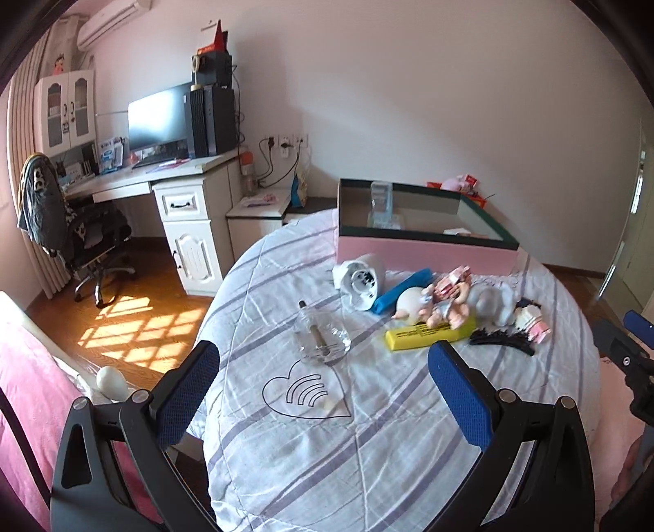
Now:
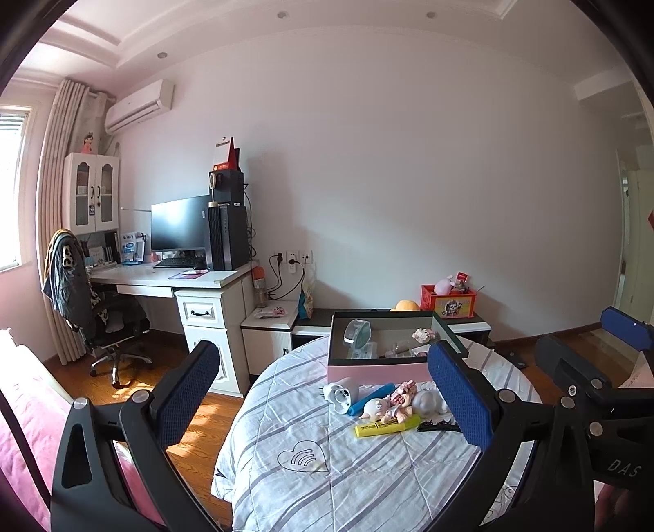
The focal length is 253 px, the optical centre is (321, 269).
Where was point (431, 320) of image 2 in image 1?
[457, 203]
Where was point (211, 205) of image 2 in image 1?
[193, 88]
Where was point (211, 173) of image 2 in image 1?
[195, 56]
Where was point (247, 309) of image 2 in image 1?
[234, 198]
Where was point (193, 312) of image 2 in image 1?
[173, 205]
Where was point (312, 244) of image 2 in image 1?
[308, 127]
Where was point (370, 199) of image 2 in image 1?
[376, 83]
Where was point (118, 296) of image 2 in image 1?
[94, 205]
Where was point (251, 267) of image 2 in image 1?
[239, 152]
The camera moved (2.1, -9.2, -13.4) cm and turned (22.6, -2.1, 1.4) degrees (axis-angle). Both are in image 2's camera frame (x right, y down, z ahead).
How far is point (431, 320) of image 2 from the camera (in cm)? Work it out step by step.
In image 1: (457, 203)
Lens distortion: too large to triangulate
Depth by eye ≈ 62.2 cm
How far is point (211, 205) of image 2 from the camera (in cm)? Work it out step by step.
In image 1: (193, 88)
Lens distortion: too large to triangulate
Depth by eye ≈ 126.0 cm
